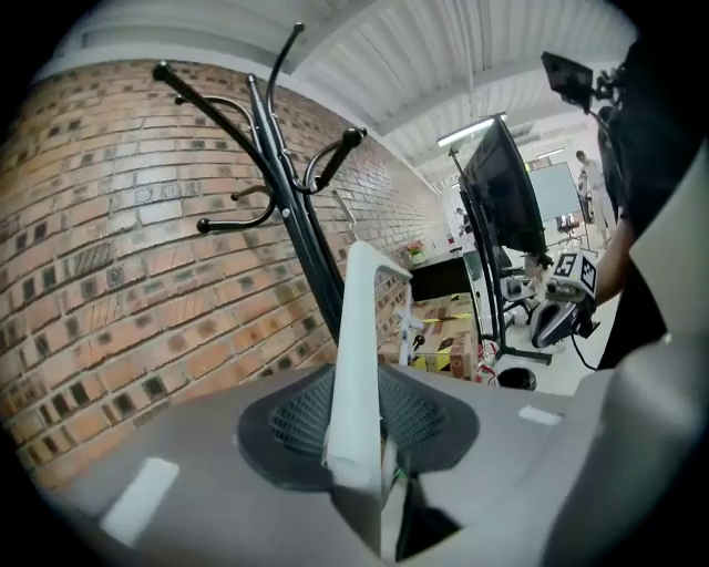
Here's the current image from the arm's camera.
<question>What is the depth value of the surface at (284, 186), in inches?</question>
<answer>8.2 inches or so.</answer>
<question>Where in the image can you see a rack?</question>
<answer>(300, 222)</answer>
